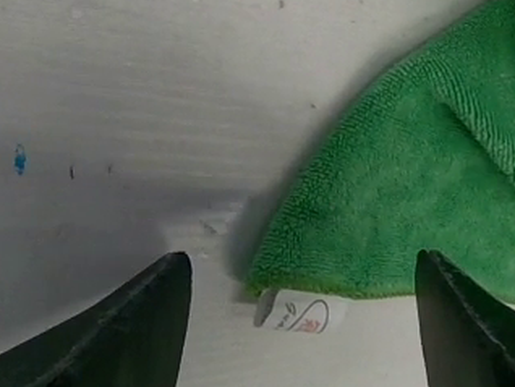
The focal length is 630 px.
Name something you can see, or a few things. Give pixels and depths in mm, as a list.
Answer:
- small white label (302,316): 183 mm

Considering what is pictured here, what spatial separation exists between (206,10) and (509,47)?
87mm

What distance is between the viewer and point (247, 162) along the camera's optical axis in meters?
0.160

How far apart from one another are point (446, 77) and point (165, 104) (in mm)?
77

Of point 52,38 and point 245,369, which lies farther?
point 245,369

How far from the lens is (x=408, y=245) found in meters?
0.195

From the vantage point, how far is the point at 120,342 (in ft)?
0.329

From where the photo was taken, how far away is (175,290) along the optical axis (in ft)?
0.444

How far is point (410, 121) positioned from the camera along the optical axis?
17.4 centimetres

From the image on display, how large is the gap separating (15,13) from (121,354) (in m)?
0.069

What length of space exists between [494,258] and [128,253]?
0.129 metres

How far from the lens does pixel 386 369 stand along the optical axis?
215 millimetres

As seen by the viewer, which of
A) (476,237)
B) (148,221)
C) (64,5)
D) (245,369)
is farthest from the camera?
(476,237)

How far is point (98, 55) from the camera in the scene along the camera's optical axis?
5.32 inches

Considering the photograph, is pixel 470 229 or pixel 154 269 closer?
pixel 154 269

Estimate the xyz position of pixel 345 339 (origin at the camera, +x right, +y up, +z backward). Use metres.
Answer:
(0.028, -0.046, -0.200)

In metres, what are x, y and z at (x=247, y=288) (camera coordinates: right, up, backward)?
(-0.002, -0.025, -0.172)

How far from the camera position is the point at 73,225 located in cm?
14.7
